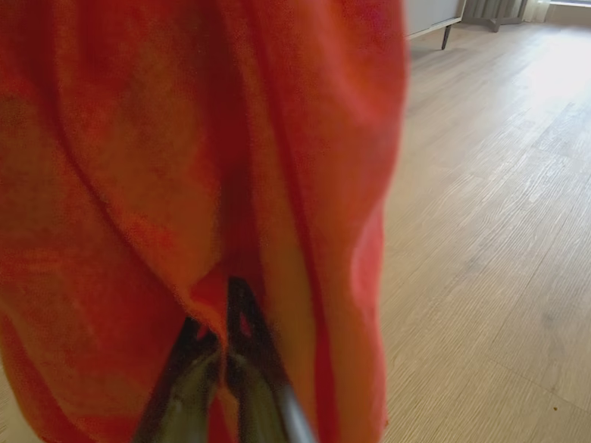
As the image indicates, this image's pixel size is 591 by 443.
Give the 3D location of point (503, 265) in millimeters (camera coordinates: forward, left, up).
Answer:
(931, -456, -99)

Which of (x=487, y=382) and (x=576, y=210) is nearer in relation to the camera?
(x=487, y=382)

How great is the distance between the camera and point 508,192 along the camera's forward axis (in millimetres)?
1208

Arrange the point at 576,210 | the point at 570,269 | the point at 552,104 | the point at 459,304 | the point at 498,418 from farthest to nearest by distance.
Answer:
1. the point at 552,104
2. the point at 576,210
3. the point at 570,269
4. the point at 459,304
5. the point at 498,418

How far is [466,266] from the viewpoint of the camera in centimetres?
91.6

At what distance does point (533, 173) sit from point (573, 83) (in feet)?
4.027

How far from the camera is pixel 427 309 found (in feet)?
2.623

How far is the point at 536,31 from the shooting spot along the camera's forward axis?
3.136 m

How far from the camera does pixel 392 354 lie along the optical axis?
701 millimetres

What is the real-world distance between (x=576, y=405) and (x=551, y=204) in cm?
65.9

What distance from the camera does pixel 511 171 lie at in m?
1.315

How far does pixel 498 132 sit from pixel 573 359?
105.9cm

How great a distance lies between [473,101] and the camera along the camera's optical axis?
6.135ft

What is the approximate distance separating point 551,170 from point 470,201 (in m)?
0.379

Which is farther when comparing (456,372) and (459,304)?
(459,304)

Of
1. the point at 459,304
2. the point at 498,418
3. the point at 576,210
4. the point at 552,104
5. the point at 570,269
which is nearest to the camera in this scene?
the point at 498,418

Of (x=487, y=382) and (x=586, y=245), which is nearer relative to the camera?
(x=487, y=382)

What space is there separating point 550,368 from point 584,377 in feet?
0.166

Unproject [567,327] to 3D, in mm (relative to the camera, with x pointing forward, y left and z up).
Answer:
(792, -502, -200)

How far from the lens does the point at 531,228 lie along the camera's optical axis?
106.2 centimetres

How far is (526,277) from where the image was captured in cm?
90.3

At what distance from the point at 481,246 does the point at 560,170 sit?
568 millimetres

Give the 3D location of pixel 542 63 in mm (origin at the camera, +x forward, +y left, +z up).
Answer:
(2490, -1435, 936)
